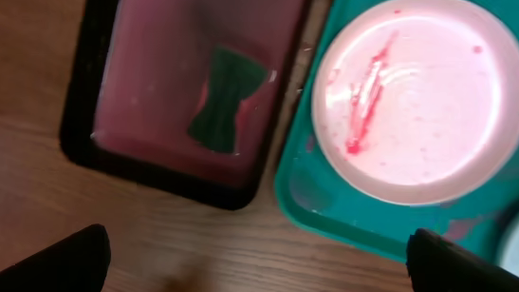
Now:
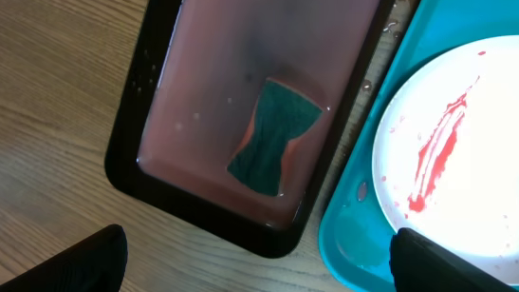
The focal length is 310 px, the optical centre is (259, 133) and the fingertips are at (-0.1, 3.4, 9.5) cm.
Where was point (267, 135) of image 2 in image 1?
[220, 97]
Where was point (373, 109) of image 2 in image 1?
[313, 66]
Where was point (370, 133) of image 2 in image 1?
[312, 88]
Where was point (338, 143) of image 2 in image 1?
[283, 100]
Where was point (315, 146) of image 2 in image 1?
[265, 105]
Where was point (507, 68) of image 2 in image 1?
[417, 24]
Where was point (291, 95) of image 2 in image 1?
[239, 59]
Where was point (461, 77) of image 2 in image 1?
[382, 32]
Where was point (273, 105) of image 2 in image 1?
[224, 69]
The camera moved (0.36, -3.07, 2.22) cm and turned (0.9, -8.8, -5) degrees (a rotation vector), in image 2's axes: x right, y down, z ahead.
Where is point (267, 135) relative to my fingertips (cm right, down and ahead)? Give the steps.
Same point in image 1: (220, 97)
Lens distortion: small
With the camera's turn undone = (220, 97) rotated by (-0.9, 8.8, 5) degrees = (271, 101)
Shift in y = 101 - 135 = -34 px
Pixels from centre = 101 - 133 = -32 px
Depth = (focal length * move down - pixels from centre * move ahead) / shift = (310 * (-3.07) - (-32) * 2.22) / (-34) = (-951.7 - (-71.04)) / (-34) = -880.66 / (-34) = 25.9 cm
Right of the camera = (x - centre x) * depth / focal length = (267 - 259) * 25.9 / 310 = 0.7 cm
Down from the camera = (y - centre y) * depth / focal length = (135 - 133) * 25.9 / 310 = 0.2 cm
Offset = (right, down, depth) - fingertips = (0.7, 0.2, 25.9) - (-0.1, 3.4, 9.5) = (0.8, -3.2, 16.4) cm
Would closing now pinch that exact spot? no
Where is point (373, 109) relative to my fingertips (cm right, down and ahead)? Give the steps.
Same point in image 1: (313, 66)
Lens distortion: small
With the camera's turn undone = (313, 66) rotated by (-0.9, 8.8, 5) degrees = (369, 76)
Shift in y = 76 - 109 = -33 px
Pixels from centre = 76 - 133 = -57 px
Depth = (focal length * move down - pixels from centre * move ahead) / shift = (310 * (-3.07) - (-57) * 2.22) / (-33) = (-951.7 - (-126.54)) / (-33) = -825.16 / (-33) = 25.0 cm
Right of the camera = (x - centre x) * depth / focal length = (373 - 259) * 25.0 / 310 = 9.2 cm
Down from the camera = (y - centre y) * depth / focal length = (109 - 133) * 25.0 / 310 = -1.9 cm
Offset = (right, down, depth) - fingertips = (9.2, -1.9, 25.0) - (-0.1, 3.4, 9.5) = (9.3, -5.3, 15.5) cm
Would closing now pinch that exact spot? no
